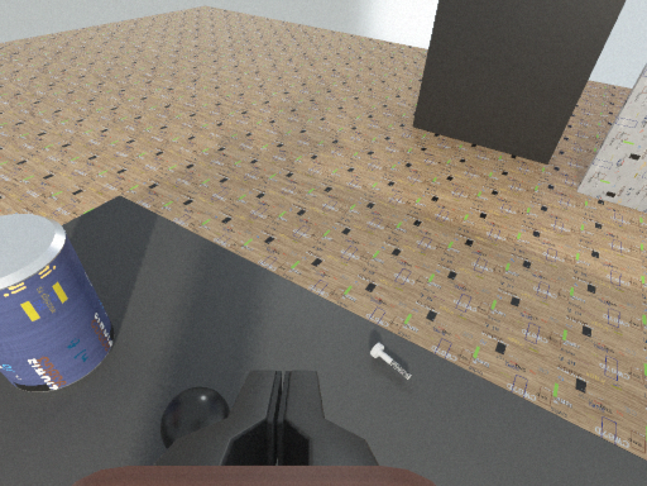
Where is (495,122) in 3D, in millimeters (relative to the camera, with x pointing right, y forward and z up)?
(1052, 2344, 736)

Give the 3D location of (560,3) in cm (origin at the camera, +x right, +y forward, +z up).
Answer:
(116.6, 189.1, 117.9)

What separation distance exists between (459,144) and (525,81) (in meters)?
0.493

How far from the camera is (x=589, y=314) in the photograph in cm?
144.2

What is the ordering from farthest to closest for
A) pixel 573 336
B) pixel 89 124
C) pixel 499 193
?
pixel 89 124
pixel 499 193
pixel 573 336

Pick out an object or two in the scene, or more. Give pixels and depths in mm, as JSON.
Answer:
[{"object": "bolt", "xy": [388, 360], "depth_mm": 302}, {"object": "ball", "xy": [191, 413], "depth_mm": 229}, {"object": "can", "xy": [47, 308], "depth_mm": 238}]

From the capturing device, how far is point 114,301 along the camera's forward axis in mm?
344

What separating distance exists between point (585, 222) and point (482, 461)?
6.673 ft

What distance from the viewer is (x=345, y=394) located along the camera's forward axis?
0.943ft

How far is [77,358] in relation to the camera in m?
0.272

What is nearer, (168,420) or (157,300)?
(168,420)

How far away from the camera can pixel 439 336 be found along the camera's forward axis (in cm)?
133.7

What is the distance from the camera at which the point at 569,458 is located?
0.260m

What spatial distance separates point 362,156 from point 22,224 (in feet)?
7.073

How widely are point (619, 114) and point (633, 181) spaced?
1.166ft

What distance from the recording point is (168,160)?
7.108 ft

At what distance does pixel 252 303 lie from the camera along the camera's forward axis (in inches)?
13.76

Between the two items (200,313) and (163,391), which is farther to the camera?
(200,313)
